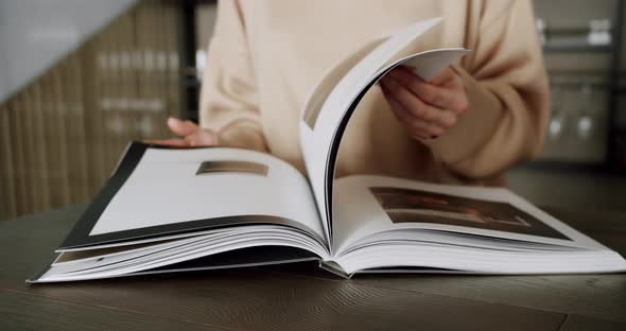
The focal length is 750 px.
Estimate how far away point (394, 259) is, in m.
0.626
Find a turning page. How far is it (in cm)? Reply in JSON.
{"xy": [349, 94], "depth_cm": 63.4}
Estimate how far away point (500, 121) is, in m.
1.004
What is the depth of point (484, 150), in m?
1.009
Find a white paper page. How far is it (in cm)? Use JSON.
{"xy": [382, 216], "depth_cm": 67.9}
